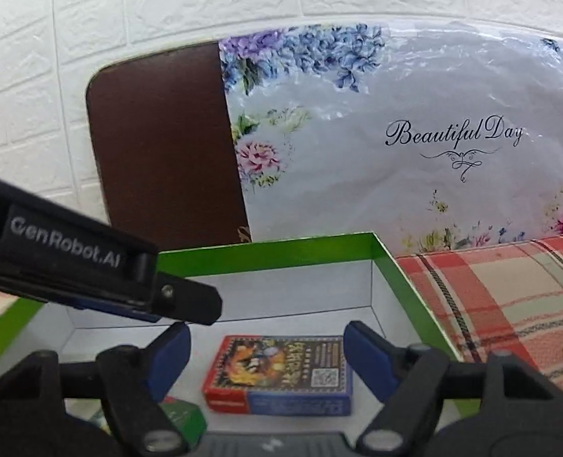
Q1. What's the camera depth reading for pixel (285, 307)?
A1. Somewhere near 297mm.

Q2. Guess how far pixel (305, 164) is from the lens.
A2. Roughly 379mm from the viewpoint.

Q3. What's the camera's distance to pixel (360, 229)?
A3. It's 401mm away.

